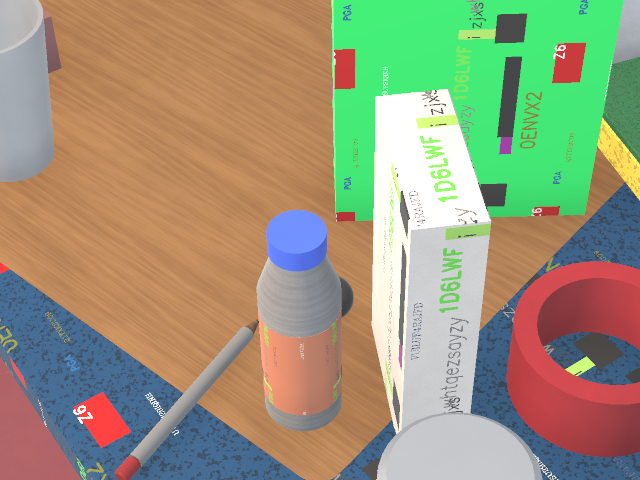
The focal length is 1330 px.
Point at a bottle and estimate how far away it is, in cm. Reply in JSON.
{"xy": [300, 324], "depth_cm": 67.6}
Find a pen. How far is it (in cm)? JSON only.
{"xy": [185, 403], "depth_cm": 74.7}
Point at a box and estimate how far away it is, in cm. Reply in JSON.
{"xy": [426, 256], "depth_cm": 61.5}
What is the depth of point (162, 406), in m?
0.757
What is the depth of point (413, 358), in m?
0.669
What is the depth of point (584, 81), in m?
0.775
